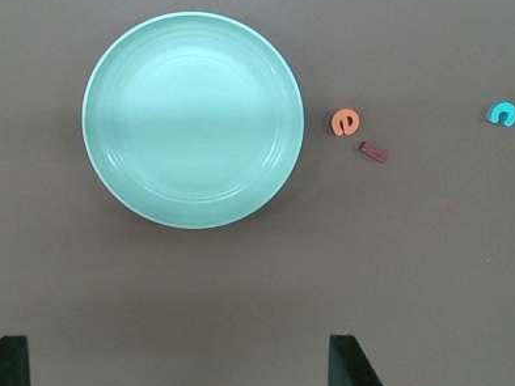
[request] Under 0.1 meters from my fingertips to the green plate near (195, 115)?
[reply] no
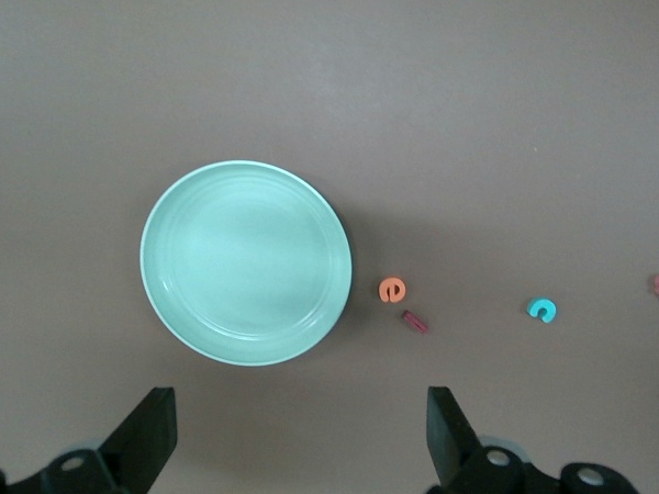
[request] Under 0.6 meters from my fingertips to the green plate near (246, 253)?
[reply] yes
